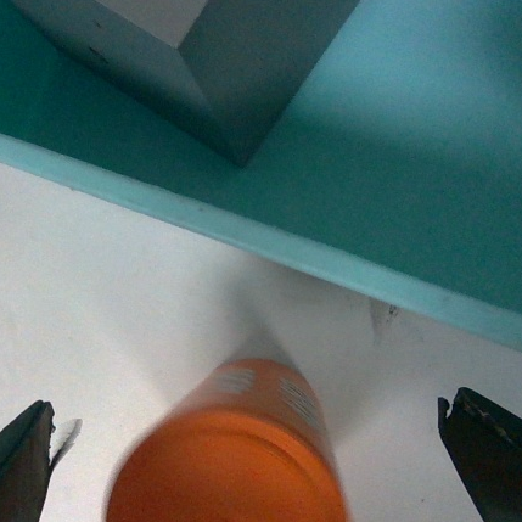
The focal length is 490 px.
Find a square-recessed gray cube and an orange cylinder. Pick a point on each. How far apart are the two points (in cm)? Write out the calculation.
Square-recessed gray cube: pixel (218, 65), depth: about 10.6 cm
Orange cylinder: pixel (229, 497), depth: about 8.8 cm
Offset in the image plane: about 8.8 cm
Depth offset = 10.6 - 8.8 = 1.8 cm
Distance = sqrt(offset in the image plane^2 + depth offset^2) = sqrt(8.8^2 + 1.8^2) = 9.0 cm
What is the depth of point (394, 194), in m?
0.157
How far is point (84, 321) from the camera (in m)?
0.181
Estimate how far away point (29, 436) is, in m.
0.087
